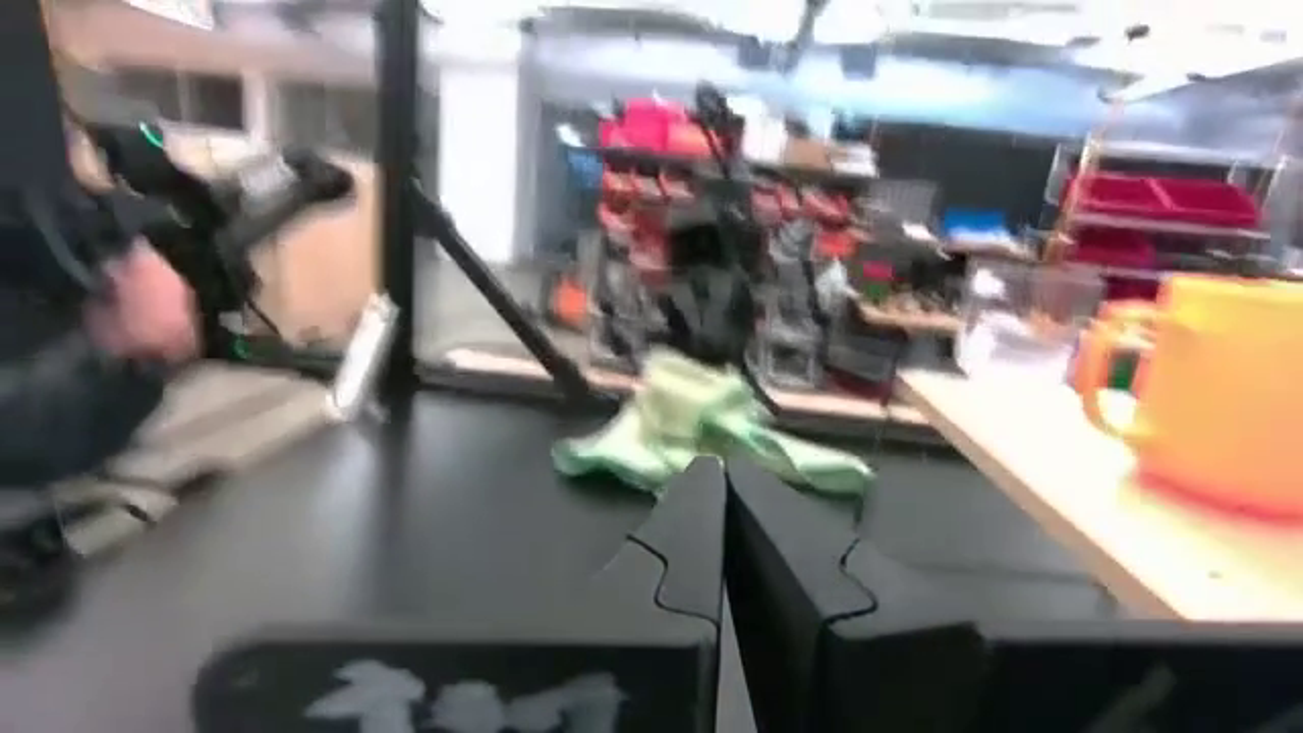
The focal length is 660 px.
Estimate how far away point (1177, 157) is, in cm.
385.9
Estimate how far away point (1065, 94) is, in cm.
389.6
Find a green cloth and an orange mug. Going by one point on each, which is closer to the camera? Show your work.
Green cloth: at (695, 416), depth ≈ 60.1 cm
Orange mug: at (1210, 430), depth ≈ 27.1 cm
Compare the depths: 27.1 < 60.1
Closer: orange mug
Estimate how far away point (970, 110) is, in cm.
395.3
